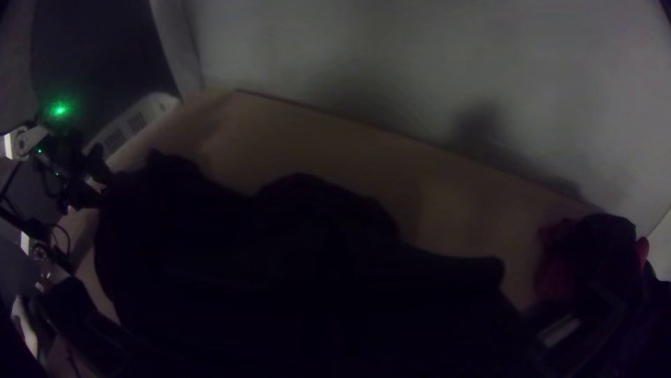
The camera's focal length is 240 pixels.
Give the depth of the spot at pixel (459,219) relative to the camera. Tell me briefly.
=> Measured from the camera, the spot at pixel (459,219) is 285 millimetres away.
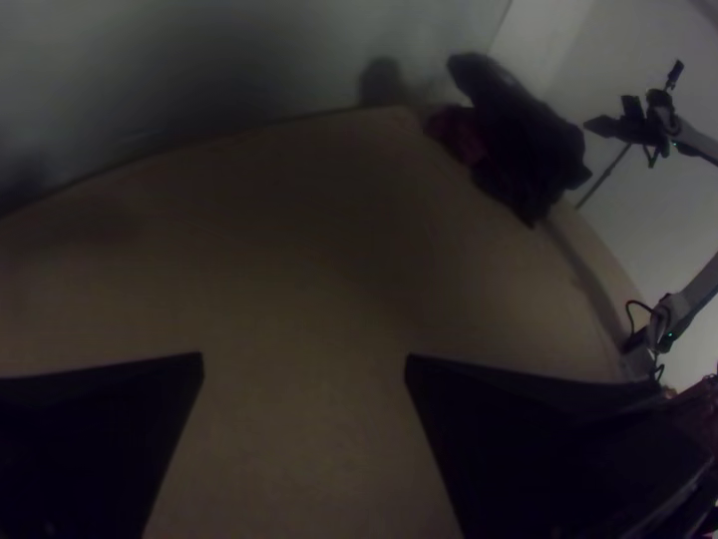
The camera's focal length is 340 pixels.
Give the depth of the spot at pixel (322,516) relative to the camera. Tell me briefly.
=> Measured from the camera, the spot at pixel (322,516) is 220 millimetres away.
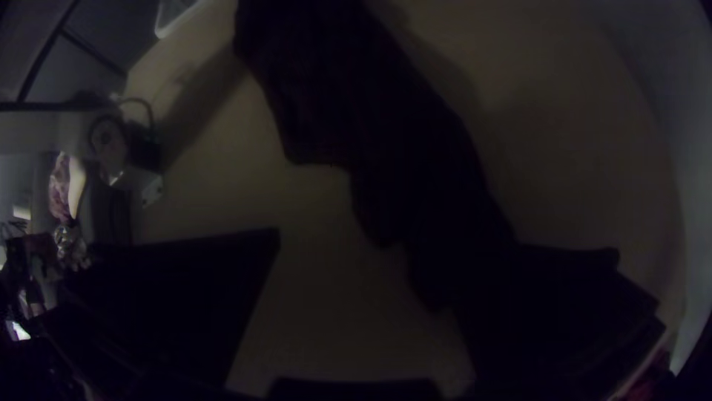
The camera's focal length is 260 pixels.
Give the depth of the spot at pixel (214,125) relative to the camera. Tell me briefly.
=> Measured from the camera, the spot at pixel (214,125) is 250 millimetres away.
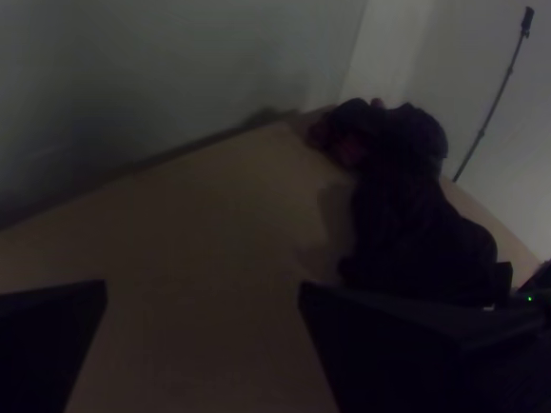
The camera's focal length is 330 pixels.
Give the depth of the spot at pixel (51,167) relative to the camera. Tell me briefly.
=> Measured from the camera, the spot at pixel (51,167) is 480 millimetres away.
